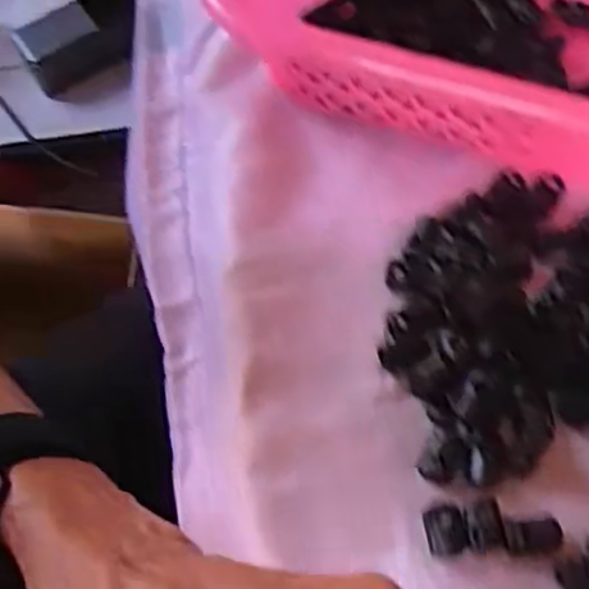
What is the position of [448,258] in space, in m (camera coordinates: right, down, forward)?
(0.064, -0.015, 0.353)

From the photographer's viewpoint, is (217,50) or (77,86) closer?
(217,50)

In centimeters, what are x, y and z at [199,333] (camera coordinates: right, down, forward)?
(-4.2, 1.7, 36.9)

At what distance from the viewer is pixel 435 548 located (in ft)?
0.990

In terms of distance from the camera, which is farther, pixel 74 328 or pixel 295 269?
pixel 74 328

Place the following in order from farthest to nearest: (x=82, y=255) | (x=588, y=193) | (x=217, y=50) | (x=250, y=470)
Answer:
(x=82, y=255)
(x=217, y=50)
(x=588, y=193)
(x=250, y=470)

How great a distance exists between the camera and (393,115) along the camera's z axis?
0.378 metres

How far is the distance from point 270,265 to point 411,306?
6.1 centimetres

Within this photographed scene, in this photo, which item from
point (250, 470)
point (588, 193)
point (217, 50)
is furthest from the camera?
point (217, 50)

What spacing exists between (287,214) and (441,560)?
0.517 feet

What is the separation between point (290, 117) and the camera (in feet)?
1.308

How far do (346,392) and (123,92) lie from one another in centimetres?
56.7

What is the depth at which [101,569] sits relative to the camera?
0.798 ft

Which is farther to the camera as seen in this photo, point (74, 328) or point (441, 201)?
point (74, 328)

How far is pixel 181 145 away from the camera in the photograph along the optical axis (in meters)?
0.420

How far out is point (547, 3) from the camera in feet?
1.381

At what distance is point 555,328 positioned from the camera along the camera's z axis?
342mm

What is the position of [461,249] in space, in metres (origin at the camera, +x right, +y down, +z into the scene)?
(0.069, -0.019, 0.353)

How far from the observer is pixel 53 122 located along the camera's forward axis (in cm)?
85.6

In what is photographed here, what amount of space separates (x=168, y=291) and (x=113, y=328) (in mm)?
448

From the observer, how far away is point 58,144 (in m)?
0.807

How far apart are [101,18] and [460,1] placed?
47.9cm

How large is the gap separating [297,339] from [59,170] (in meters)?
0.530
